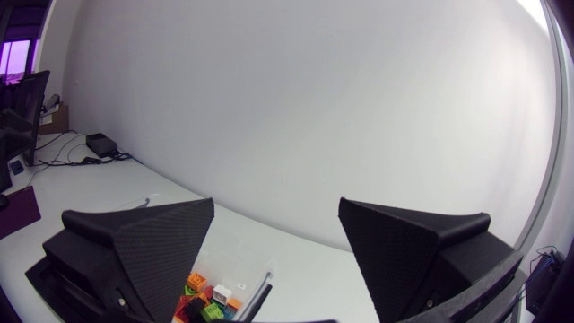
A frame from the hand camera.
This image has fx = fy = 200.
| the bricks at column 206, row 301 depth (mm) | 290 |
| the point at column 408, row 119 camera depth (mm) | 467 |
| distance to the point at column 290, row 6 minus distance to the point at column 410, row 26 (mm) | 88 |
